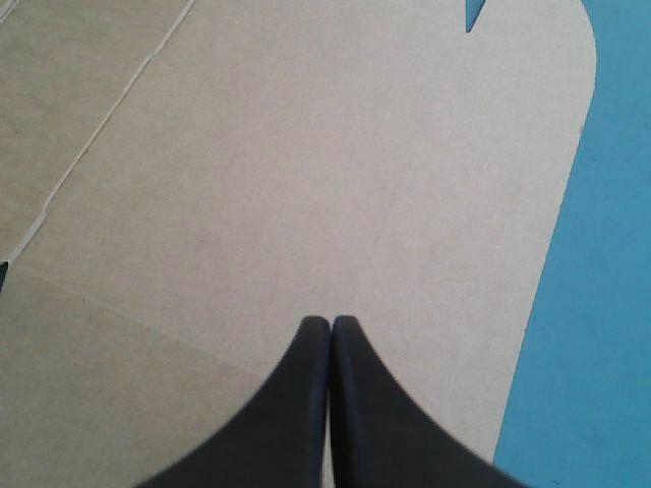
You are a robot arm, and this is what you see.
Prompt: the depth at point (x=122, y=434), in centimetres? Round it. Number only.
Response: 26

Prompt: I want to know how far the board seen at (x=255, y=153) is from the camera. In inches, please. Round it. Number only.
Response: 13

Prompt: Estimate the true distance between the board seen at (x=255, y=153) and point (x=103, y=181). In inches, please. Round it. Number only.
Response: 4

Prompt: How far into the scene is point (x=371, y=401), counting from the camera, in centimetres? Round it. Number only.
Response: 8

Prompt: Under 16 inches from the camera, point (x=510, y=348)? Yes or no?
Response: Yes

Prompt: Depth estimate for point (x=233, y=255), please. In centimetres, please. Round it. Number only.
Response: 30

